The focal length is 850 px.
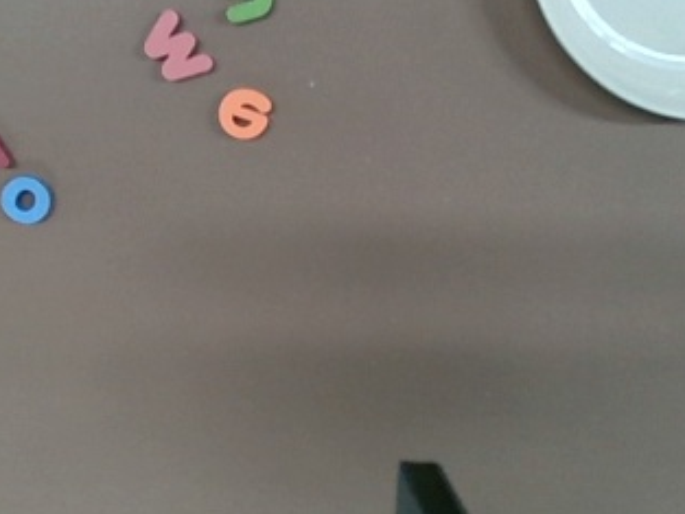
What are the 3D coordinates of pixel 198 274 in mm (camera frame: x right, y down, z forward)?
(-78, 9, 451)

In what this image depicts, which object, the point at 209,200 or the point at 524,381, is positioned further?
the point at 524,381

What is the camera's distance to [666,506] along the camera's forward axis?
528 mm

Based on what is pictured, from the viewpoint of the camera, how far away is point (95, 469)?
47.5 centimetres

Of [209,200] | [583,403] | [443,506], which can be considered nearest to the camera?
[443,506]

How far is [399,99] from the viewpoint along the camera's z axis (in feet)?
1.444

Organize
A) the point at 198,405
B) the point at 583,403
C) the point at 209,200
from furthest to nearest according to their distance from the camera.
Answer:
the point at 583,403, the point at 198,405, the point at 209,200

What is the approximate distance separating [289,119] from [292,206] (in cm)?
4.6

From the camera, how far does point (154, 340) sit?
1.504ft

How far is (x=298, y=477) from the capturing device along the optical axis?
493mm

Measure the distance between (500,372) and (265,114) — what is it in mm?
193

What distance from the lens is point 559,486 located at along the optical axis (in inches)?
20.32

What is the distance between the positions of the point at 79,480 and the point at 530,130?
31.2 centimetres

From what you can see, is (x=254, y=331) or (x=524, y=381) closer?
(x=254, y=331)

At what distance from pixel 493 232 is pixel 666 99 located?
107 mm

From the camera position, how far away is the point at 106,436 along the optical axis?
47.0 centimetres

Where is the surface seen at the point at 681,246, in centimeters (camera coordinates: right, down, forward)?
(17.8, -0.8, 48.4)

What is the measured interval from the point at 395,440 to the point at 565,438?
9.5 cm

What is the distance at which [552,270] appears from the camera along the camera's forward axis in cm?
47.8

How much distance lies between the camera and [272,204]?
446mm

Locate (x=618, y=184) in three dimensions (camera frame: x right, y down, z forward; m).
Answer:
(0.143, -0.039, 0.469)

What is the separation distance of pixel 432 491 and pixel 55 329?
0.351 m

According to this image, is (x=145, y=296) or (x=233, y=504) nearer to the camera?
(x=145, y=296)
